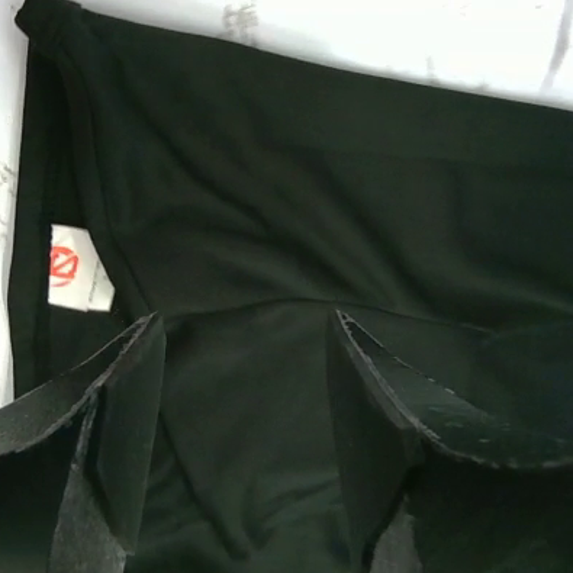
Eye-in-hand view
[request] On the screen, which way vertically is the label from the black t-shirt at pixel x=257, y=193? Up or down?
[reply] down
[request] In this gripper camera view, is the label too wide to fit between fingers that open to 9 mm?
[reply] Yes
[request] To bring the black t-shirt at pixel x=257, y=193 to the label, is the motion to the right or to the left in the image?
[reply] left
